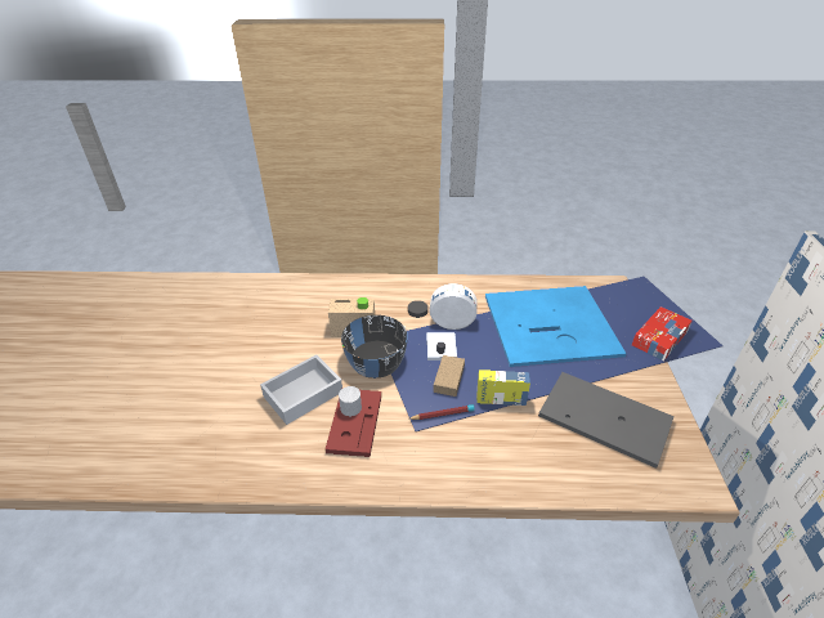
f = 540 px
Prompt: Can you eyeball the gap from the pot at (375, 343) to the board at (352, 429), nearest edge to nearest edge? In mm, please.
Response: 29

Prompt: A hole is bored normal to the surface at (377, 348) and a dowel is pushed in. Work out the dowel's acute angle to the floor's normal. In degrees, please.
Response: 1

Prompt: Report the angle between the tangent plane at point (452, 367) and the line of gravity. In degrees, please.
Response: 90

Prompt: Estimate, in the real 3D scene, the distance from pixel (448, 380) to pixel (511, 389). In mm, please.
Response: 103

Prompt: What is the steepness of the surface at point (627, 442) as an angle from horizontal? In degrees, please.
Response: 1

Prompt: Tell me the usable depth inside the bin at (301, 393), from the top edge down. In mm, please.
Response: 25

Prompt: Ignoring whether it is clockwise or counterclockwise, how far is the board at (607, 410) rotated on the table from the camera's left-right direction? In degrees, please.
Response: 32

